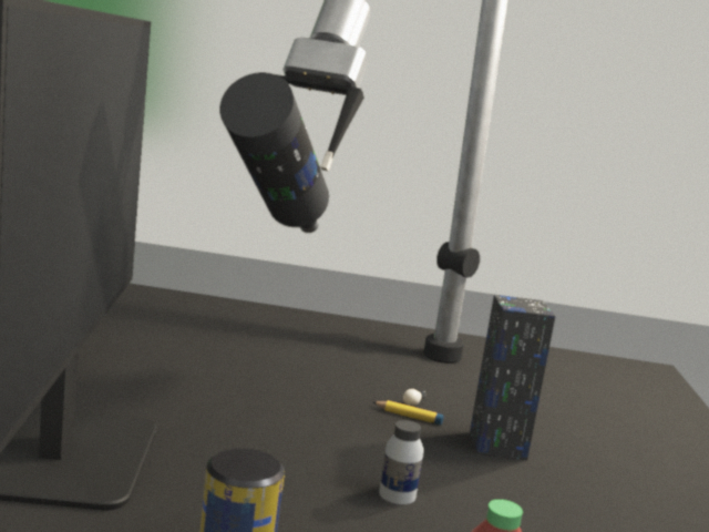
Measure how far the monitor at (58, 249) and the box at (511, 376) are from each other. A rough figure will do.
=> 61cm
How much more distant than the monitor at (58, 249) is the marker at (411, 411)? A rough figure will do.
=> 43cm
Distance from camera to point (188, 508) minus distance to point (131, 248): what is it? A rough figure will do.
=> -29cm
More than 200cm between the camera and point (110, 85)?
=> no
